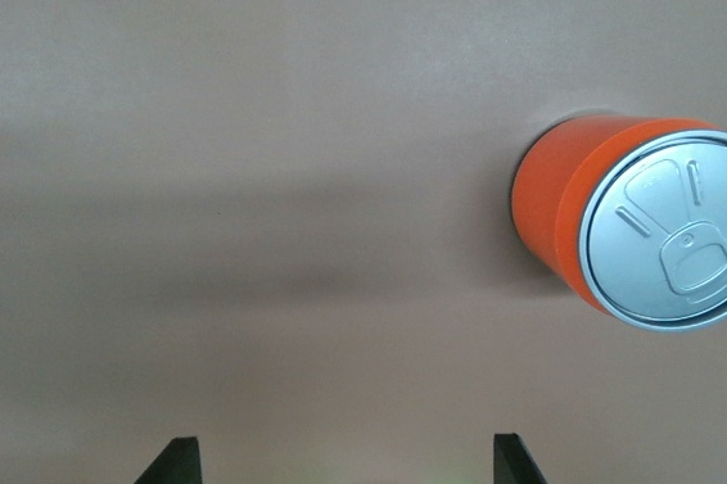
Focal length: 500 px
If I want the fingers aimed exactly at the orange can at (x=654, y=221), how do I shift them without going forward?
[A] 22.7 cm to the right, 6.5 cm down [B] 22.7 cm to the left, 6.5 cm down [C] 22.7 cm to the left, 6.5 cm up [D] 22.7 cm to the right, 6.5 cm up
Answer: D
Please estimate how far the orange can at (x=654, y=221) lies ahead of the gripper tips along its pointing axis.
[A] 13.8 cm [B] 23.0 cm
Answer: B
